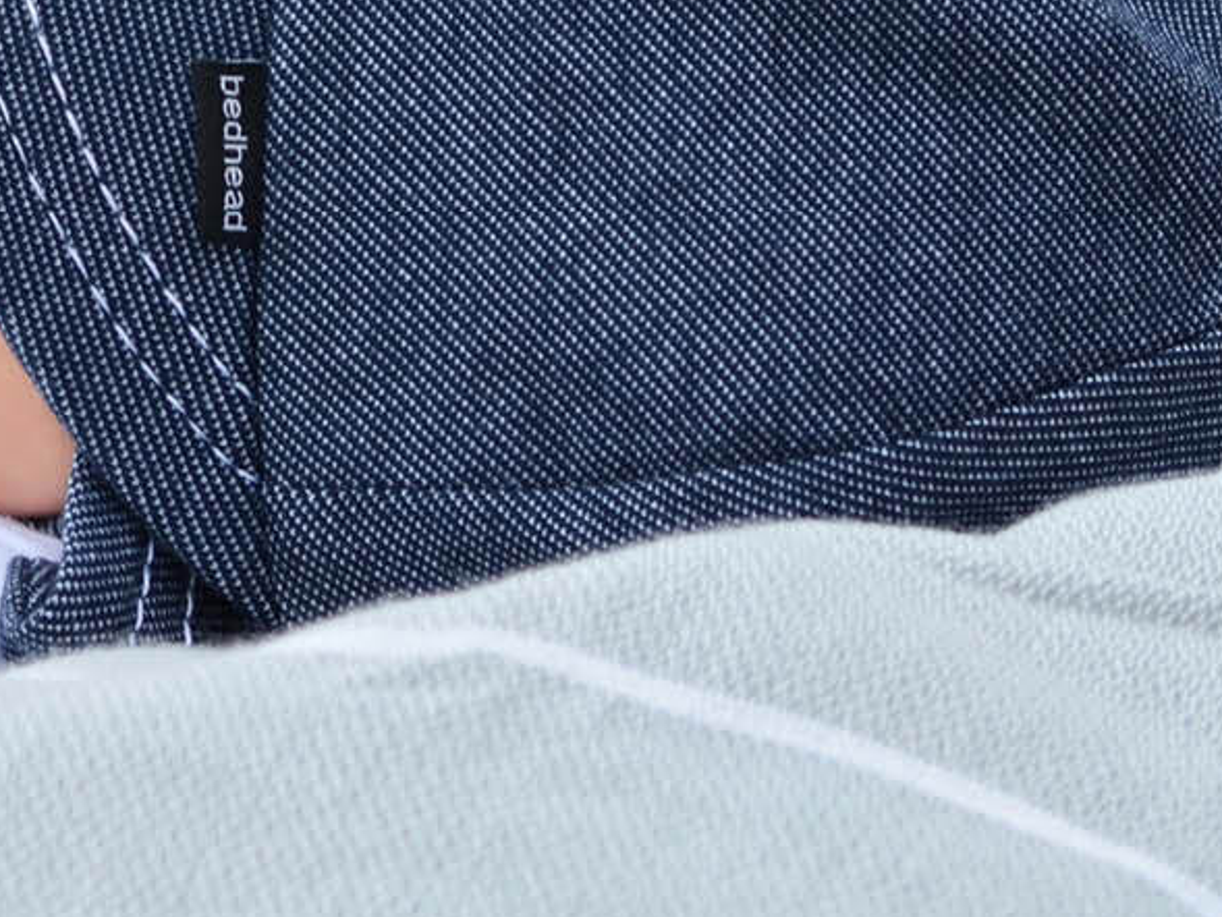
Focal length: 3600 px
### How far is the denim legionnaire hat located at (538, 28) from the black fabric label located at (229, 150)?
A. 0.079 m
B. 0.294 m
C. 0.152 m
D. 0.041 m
D. 0.041 m

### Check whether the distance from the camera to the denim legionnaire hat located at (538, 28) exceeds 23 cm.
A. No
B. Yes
B. Yes

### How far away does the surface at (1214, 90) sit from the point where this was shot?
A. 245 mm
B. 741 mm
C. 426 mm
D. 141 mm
C. 426 mm

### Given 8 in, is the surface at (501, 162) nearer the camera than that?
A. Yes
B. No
B. No

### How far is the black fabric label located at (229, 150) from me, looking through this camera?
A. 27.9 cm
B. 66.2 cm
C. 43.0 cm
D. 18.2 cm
C. 43.0 cm

